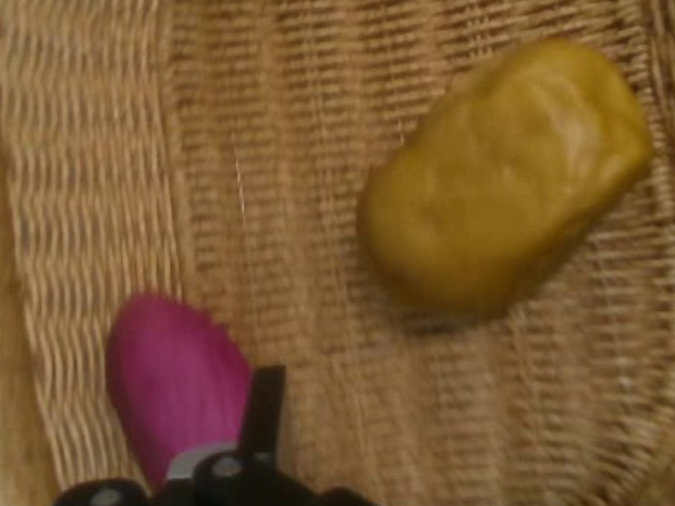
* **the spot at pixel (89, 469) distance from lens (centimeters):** 30.1
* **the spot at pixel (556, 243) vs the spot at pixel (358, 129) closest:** spot at pixel (556, 243)
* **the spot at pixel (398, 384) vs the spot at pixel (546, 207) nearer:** spot at pixel (546, 207)
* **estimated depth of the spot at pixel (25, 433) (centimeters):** 29.0
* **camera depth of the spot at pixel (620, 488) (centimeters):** 28.7
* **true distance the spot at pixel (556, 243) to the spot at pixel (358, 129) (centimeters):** 8.9
